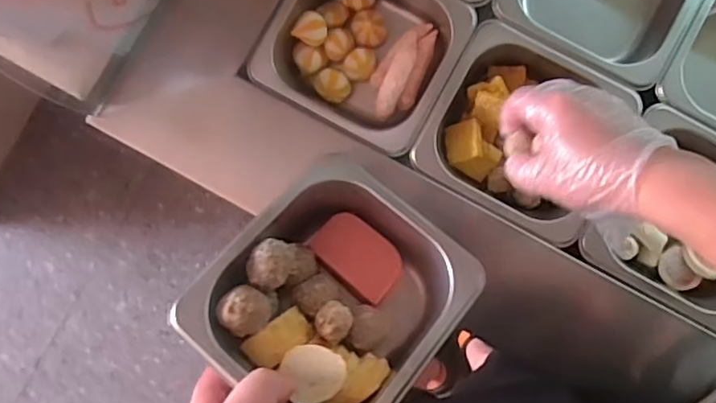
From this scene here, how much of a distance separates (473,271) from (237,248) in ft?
0.572

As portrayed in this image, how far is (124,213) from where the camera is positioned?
4.683ft

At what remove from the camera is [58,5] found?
57.8cm

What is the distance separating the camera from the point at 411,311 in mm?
519

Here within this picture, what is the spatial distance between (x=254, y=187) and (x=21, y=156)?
1.056m

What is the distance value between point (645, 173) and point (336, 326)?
0.241 metres

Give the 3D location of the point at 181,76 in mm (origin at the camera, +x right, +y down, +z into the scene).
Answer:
(-160, -117, 588)

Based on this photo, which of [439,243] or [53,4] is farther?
[53,4]

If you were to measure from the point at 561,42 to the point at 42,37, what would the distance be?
0.472 m

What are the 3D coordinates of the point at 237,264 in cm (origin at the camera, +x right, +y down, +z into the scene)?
(-8.5, 4.3, 47.6)

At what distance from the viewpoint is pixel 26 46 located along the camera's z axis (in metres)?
0.578

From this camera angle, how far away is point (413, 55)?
0.604m

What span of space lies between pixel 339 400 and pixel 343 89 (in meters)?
0.301

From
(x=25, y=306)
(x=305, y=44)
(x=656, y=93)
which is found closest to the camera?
(x=656, y=93)

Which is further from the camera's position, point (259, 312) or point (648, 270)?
point (648, 270)

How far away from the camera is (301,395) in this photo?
45.8 cm

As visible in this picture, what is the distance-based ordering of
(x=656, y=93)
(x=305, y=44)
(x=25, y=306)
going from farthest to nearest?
(x=25, y=306) → (x=305, y=44) → (x=656, y=93)

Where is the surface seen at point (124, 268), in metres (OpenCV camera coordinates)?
(-0.485, 0.132, 1.417)

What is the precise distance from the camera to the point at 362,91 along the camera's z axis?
650mm

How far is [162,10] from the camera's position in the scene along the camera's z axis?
23.55 inches

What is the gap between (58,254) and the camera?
1449mm

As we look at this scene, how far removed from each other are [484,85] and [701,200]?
0.881 feet
